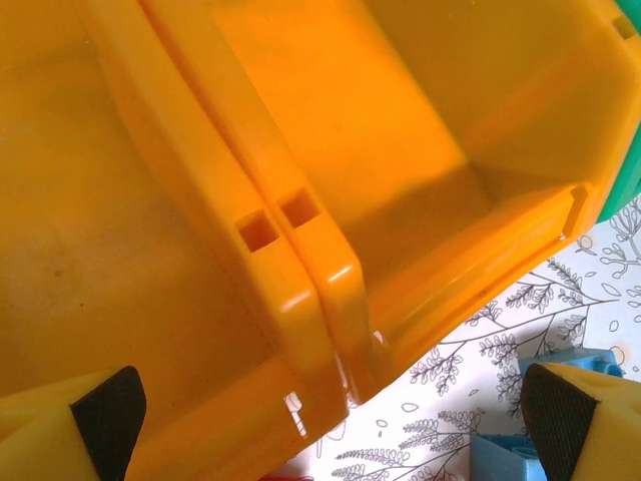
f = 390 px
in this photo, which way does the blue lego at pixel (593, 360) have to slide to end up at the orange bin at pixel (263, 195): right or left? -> left
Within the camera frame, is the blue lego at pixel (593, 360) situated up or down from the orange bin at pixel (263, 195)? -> down
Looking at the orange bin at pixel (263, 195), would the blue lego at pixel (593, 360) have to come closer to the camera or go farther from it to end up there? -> closer
